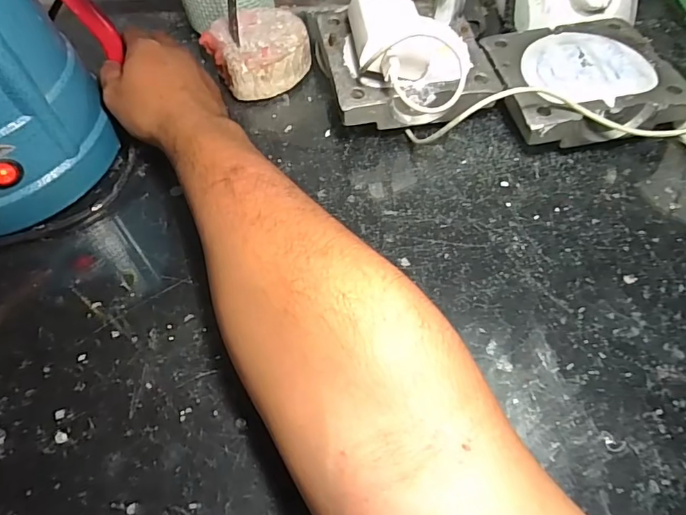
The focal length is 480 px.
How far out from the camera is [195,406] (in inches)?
10.93

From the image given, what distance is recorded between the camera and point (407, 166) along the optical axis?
0.37 meters

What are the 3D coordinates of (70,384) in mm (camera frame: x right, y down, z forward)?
(-157, 72, 289)

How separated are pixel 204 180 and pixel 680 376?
0.29m

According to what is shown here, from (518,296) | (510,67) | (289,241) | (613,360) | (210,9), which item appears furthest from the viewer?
(210,9)

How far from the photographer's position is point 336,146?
1.260ft

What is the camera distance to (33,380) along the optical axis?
292 mm

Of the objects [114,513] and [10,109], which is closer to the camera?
[114,513]

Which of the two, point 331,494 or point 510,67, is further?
point 510,67

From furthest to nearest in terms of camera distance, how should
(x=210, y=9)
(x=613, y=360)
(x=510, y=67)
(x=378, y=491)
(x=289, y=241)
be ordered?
(x=210, y=9)
(x=510, y=67)
(x=613, y=360)
(x=289, y=241)
(x=378, y=491)

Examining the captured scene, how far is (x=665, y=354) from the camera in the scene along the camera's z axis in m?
0.27

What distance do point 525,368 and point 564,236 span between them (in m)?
0.10

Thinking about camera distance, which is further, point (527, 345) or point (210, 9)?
point (210, 9)

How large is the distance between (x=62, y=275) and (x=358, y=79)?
9.83 inches

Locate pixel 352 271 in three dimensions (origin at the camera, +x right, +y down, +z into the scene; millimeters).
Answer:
(5, 6, 220)

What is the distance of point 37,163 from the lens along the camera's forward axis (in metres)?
0.33

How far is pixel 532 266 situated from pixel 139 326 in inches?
9.93

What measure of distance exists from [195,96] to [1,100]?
116 millimetres

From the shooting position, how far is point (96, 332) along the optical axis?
1.009 ft

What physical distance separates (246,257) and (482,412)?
0.13m

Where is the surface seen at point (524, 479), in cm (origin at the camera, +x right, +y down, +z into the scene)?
(6.7, 8.1, 18.0)

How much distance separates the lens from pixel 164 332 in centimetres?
30.1

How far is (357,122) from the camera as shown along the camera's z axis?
0.35 metres
